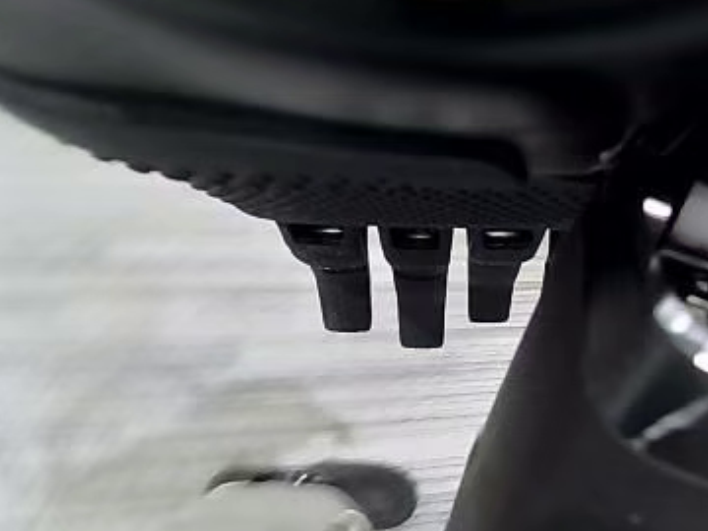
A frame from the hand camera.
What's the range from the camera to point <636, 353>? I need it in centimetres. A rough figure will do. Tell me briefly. The z-distance from the camera to point <636, 353> is 6 cm.
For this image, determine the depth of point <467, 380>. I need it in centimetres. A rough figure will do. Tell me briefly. The range from the camera to point <467, 380> is 65 cm.
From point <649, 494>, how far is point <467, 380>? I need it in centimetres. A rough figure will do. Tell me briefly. The 3D distance between point <649, 494> and point <467, 380> comes to 60 cm.
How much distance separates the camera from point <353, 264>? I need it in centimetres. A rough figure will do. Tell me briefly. From where the picture was taken, point <353, 264> is about 15 cm away.
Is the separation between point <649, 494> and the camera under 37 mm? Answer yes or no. no
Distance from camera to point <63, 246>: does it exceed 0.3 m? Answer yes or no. yes
